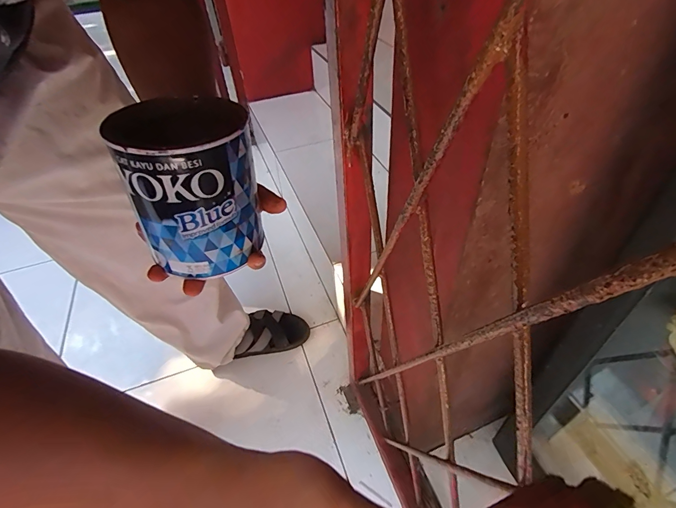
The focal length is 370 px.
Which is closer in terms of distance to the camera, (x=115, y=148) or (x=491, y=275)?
(x=115, y=148)

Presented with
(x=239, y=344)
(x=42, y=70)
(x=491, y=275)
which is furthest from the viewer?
(x=239, y=344)

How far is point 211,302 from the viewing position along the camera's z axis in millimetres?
775

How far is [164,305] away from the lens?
2.414 feet

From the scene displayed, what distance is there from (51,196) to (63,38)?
19.4 cm

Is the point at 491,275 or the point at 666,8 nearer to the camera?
the point at 666,8

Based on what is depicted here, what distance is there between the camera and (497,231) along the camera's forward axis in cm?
31.0

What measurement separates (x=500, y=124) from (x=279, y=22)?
1.639 m

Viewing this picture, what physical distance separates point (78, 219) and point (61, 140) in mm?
124

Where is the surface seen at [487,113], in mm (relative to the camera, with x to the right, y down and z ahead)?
(101, -95, 247)

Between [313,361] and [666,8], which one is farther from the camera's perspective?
[313,361]

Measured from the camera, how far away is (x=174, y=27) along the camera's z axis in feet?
1.249

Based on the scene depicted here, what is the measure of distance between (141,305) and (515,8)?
0.753 meters

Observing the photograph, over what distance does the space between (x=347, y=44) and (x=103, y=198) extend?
1.385ft

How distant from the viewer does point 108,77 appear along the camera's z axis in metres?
0.496

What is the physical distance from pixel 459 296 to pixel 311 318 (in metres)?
0.674

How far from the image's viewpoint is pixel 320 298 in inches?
41.44

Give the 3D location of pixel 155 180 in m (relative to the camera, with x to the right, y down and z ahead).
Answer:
(-0.128, -0.051, 0.255)

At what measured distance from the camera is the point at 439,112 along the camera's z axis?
0.986ft

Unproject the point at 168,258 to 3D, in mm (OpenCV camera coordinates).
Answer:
(-143, 3, 308)

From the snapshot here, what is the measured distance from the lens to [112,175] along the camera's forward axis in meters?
0.522

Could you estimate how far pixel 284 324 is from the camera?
0.948 metres

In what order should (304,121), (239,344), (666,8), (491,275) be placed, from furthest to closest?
(304,121) > (239,344) > (491,275) > (666,8)
